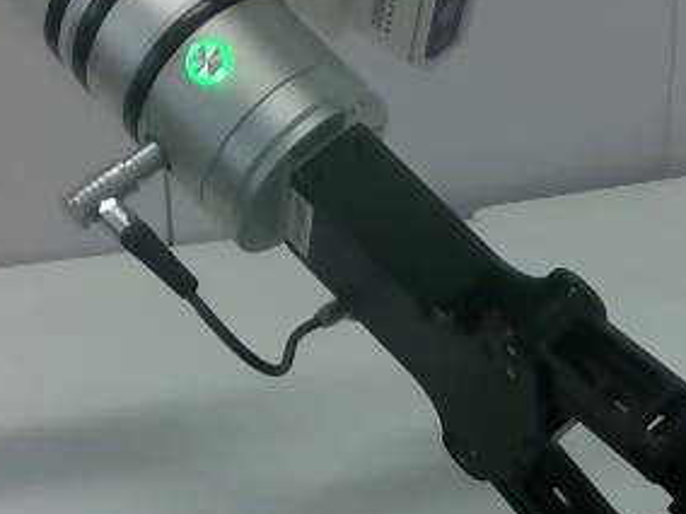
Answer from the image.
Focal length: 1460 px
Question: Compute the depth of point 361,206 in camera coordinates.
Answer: Approximately 0.435 metres.

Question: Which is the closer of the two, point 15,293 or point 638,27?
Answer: Should be point 15,293.

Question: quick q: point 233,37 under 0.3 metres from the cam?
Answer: No.

